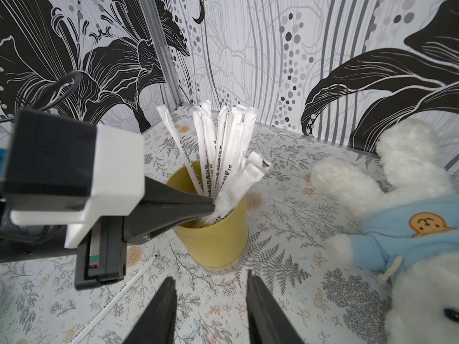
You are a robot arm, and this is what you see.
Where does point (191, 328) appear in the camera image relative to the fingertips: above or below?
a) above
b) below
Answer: b
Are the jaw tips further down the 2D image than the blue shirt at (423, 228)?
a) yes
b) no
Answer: a
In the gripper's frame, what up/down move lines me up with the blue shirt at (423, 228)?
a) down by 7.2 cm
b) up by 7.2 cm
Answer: a
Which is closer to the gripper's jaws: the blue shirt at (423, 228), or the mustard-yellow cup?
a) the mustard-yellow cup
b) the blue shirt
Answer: a
